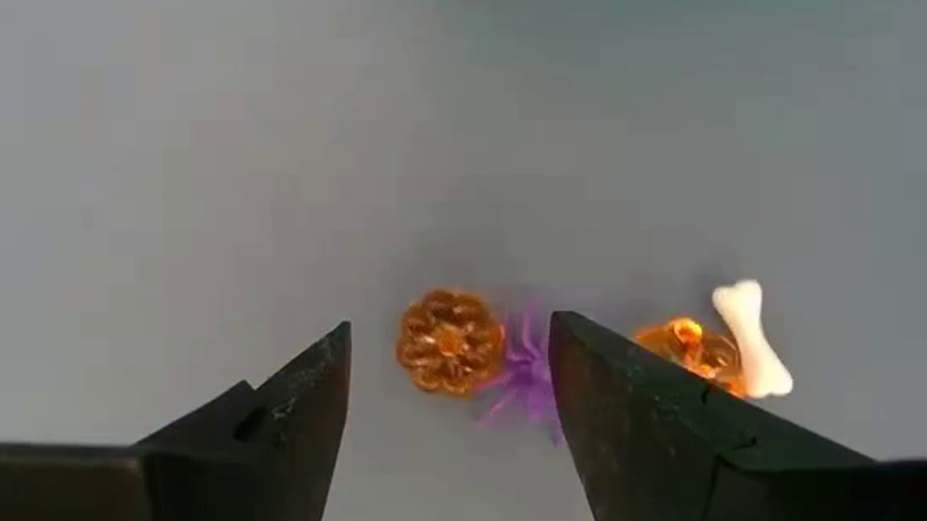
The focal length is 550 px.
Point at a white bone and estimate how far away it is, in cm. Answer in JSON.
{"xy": [740, 298], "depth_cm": 12.2}
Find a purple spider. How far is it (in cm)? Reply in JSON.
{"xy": [523, 381], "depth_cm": 12.9}
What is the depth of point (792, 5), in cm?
12.3
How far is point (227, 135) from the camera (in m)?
0.134
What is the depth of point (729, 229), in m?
0.125
